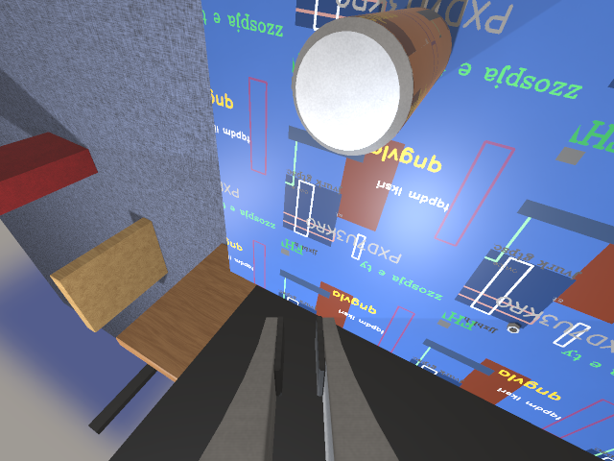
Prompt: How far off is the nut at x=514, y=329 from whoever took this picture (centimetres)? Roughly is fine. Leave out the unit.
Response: 30

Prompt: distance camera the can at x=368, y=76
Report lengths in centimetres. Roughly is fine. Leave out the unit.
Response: 11

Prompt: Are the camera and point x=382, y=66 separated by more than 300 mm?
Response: no

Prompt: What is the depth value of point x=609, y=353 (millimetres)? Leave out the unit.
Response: 274

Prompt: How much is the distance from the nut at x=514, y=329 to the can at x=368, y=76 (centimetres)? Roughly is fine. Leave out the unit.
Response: 32

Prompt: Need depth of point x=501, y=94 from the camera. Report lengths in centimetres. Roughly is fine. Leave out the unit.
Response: 20

